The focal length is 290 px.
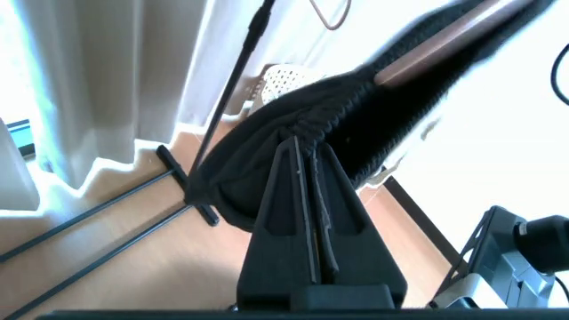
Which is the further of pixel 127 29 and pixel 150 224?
pixel 150 224

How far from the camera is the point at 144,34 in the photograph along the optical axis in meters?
0.761

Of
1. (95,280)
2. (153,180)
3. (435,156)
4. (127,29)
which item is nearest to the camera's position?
(127,29)

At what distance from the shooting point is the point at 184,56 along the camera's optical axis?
842 millimetres

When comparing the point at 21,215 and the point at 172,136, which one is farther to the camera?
the point at 172,136

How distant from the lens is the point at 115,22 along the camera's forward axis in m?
0.649

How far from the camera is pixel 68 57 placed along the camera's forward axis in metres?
0.642

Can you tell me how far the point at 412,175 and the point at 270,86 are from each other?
91.7cm

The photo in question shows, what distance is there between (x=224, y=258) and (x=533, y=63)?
1.402 meters

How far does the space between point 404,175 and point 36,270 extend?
5.379 feet

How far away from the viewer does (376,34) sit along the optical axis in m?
1.465

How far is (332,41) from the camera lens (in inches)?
57.11

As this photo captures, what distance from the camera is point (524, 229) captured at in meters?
0.503

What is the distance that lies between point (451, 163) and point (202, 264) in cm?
125.2

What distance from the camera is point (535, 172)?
1.221m

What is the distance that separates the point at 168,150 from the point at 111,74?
1.661 ft

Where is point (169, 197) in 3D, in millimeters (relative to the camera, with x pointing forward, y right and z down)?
(1150, -449, 146)

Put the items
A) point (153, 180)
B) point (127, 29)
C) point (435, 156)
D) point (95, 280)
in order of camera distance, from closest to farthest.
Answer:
point (127, 29), point (95, 280), point (153, 180), point (435, 156)

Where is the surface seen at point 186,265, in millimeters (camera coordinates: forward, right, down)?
(1050, -350, 379)

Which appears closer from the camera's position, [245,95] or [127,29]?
[127,29]

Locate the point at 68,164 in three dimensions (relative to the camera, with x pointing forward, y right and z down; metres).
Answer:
(0.885, -0.659, 0.009)

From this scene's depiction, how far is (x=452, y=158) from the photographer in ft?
4.675

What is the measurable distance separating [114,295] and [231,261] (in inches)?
15.83
